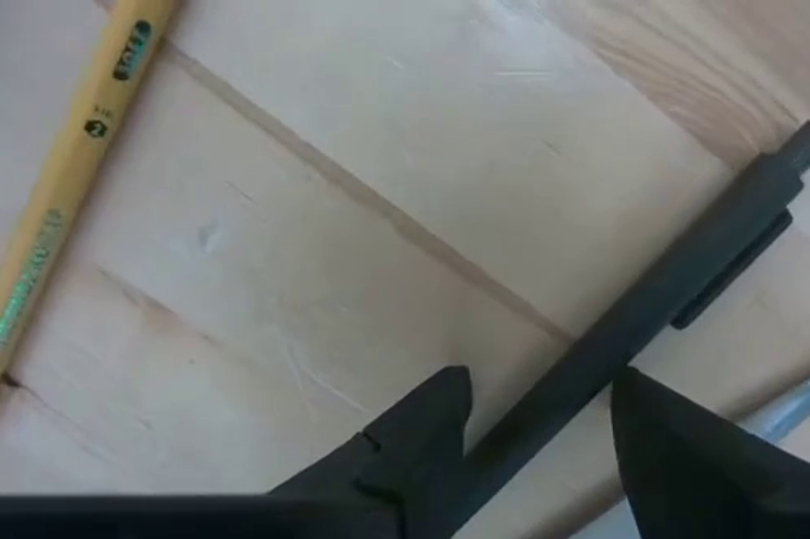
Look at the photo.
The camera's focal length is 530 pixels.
To reach the yellow pencil at (28, 251), the hand has to go left.
In the wrist camera image, pointing straight at the yellow pencil at (28, 251) requires the gripper to move up.
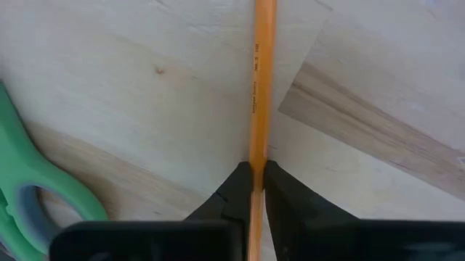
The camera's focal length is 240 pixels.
To reach the scissors at (30, 173), the hand has to go left.
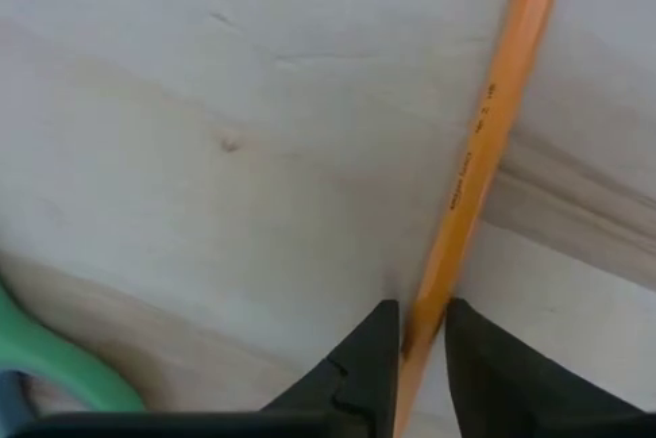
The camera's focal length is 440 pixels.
To reach the orange pencil at (500, 92), the hand has to go right.
